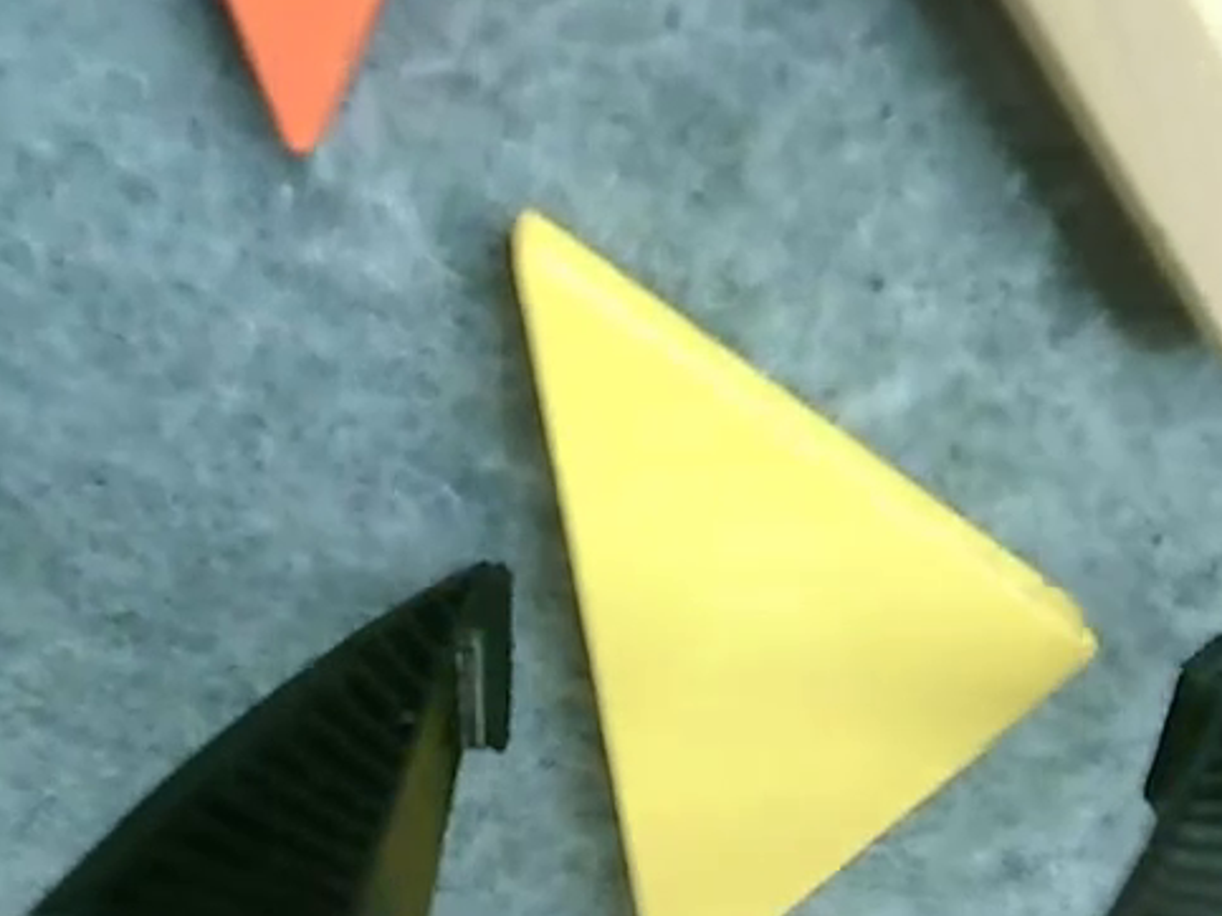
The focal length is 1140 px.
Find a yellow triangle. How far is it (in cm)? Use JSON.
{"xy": [813, 638], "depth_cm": 11.1}
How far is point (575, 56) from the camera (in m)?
0.093
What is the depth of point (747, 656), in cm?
11.2
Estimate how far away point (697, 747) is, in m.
0.117
